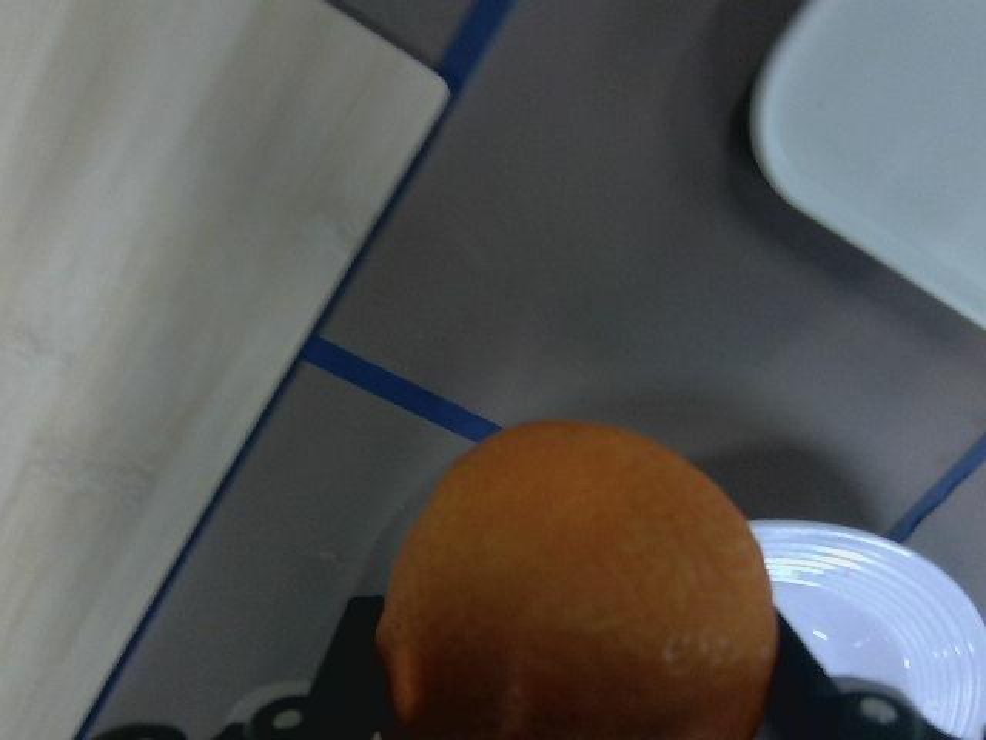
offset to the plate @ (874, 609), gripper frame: right 0.127 m, then down 0.042 m, then forward 0.101 m
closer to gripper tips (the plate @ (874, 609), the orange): orange
